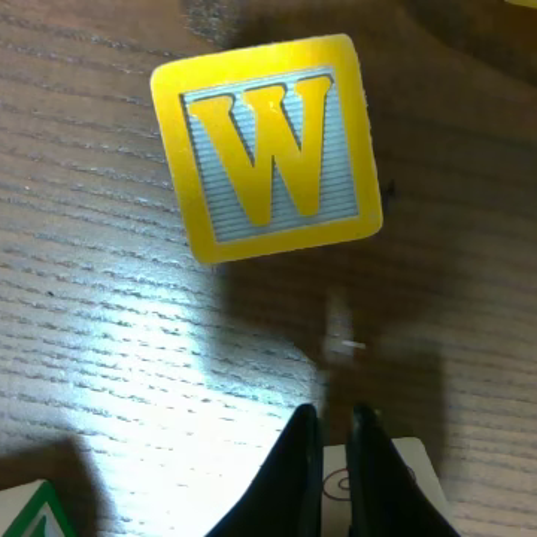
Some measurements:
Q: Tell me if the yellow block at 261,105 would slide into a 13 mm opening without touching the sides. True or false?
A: False.
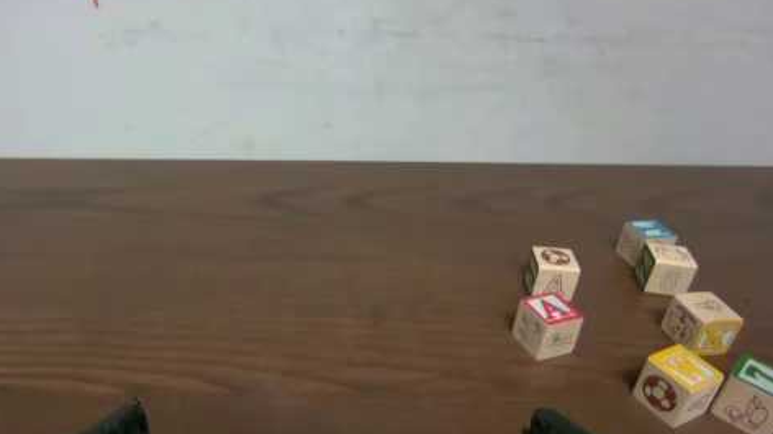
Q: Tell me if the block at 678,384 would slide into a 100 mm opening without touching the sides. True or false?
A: True.
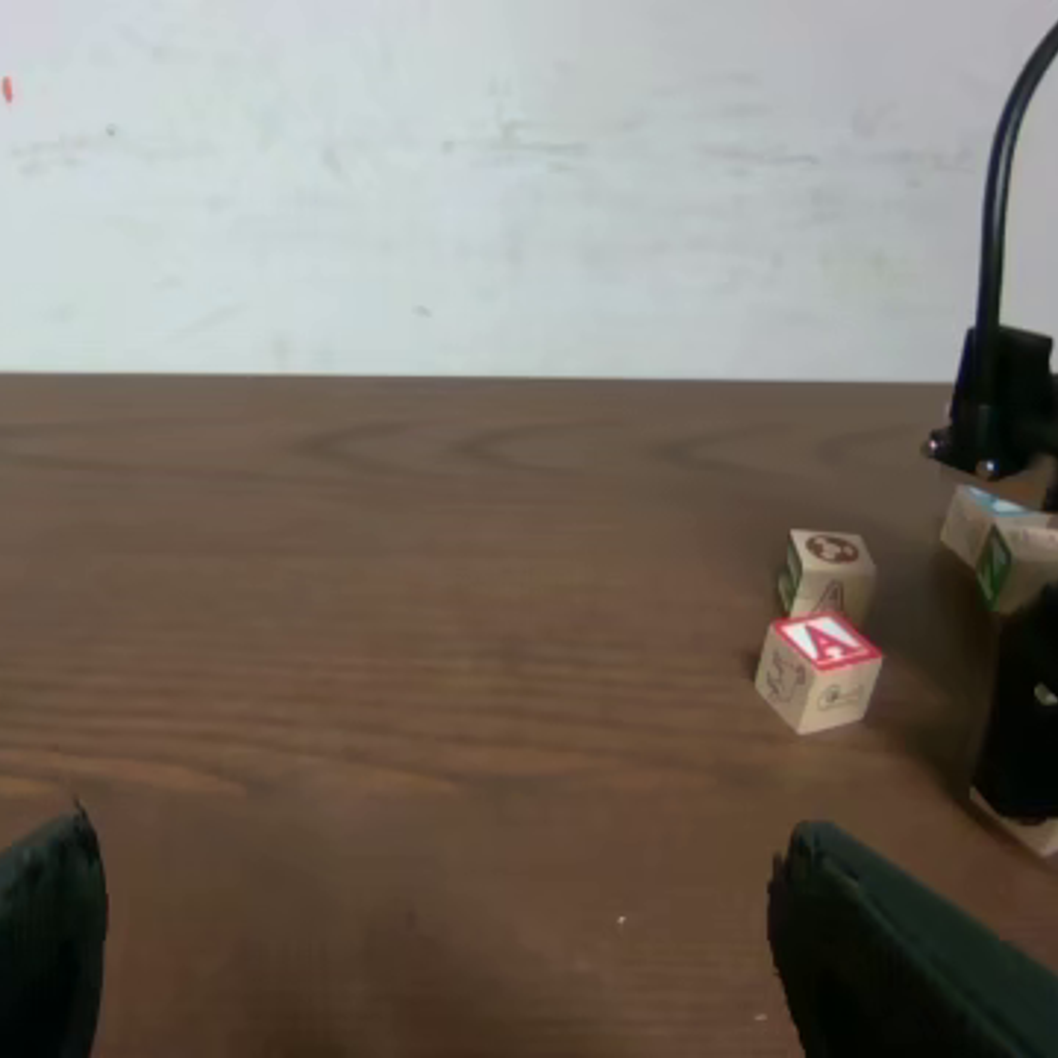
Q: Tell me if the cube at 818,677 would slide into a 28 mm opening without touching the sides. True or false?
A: False.
